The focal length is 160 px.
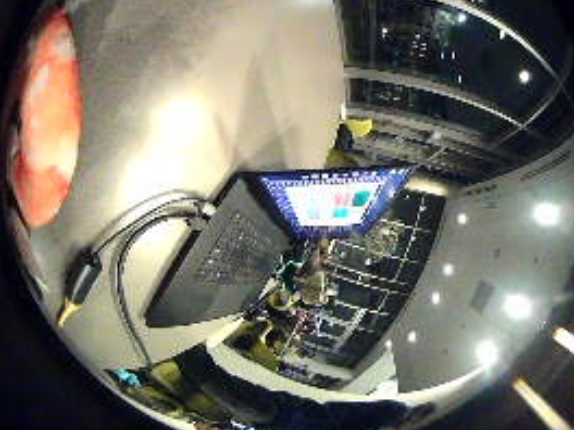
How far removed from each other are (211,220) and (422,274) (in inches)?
226.09

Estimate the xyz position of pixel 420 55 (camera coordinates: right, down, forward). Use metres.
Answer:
(2.855, -2.954, 1.529)

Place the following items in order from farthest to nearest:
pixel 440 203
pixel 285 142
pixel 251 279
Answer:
pixel 440 203 → pixel 251 279 → pixel 285 142

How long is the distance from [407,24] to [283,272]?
4274 mm

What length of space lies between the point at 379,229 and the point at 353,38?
443.7cm

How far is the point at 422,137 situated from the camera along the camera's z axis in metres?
2.280

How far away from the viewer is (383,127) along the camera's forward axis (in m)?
2.642

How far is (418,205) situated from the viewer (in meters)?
4.022

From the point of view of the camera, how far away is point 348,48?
4.518ft

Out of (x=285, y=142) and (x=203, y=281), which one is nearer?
(x=203, y=281)

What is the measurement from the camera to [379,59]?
2.058m

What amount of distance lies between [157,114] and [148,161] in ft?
0.139

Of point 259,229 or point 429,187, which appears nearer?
point 259,229

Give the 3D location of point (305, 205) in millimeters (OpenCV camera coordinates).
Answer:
(31, -16, 282)

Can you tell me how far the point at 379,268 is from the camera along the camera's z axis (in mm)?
4610

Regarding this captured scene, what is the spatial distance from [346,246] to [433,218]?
2748mm

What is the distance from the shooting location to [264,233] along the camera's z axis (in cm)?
34.3

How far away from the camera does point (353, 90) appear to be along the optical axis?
2.352 meters

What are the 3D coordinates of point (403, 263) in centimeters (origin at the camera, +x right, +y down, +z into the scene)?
(334.1, 171.3, 431.2)

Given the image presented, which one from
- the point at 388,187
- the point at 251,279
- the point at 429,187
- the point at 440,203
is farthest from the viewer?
the point at 440,203

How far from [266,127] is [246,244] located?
0.671ft

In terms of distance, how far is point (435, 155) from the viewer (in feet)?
8.158

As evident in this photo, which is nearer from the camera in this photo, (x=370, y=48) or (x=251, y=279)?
(x=251, y=279)
